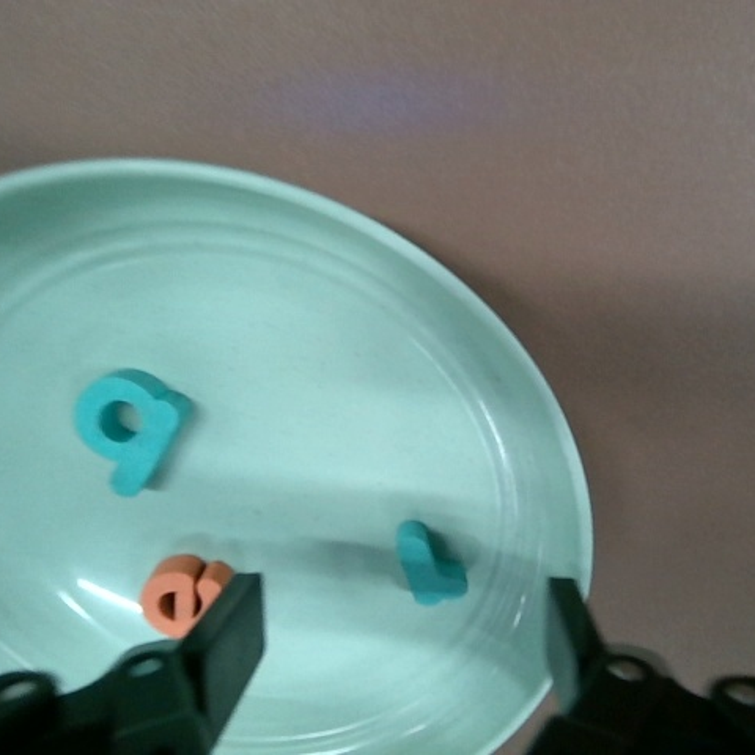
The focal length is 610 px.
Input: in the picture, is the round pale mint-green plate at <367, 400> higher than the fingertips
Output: yes
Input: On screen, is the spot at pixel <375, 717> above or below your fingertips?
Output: below
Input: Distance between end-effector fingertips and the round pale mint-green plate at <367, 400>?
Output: 5.5 cm
